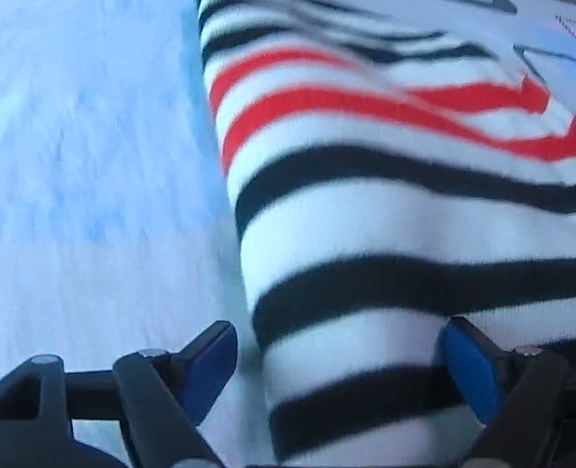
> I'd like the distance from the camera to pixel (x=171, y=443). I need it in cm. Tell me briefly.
Pixel (x=171, y=443) lies at roughly 7 centimeters from the camera.
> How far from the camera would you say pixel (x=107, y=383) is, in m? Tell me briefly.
Measured from the camera, pixel (x=107, y=383) is 0.09 meters away.
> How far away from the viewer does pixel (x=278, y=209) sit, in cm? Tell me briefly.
The estimated depth of pixel (x=278, y=209) from the camera is 16 centimeters.
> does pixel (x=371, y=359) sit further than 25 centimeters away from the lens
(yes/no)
No
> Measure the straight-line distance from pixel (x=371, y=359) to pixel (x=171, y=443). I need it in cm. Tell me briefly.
distance from pixel (x=371, y=359) to pixel (x=171, y=443) is roughly 7 centimeters
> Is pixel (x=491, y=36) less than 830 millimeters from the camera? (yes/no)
Yes
